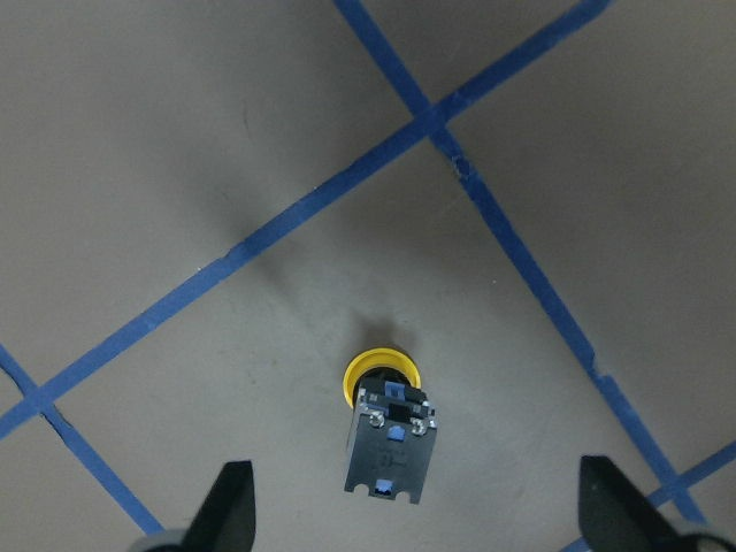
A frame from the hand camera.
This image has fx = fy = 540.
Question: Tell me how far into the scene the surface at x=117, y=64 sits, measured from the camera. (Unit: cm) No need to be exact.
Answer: 25 centimetres from the camera.

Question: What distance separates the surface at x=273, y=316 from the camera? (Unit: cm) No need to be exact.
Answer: Around 28 centimetres.

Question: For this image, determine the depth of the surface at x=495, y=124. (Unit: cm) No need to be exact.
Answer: Roughly 26 centimetres from the viewpoint.

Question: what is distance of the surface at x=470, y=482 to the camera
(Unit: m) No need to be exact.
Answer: Roughly 0.30 metres from the viewpoint.

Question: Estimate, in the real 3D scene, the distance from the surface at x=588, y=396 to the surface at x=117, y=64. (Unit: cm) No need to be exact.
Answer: Straight line: 29 centimetres.

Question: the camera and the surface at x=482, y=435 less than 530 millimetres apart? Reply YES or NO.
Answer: YES

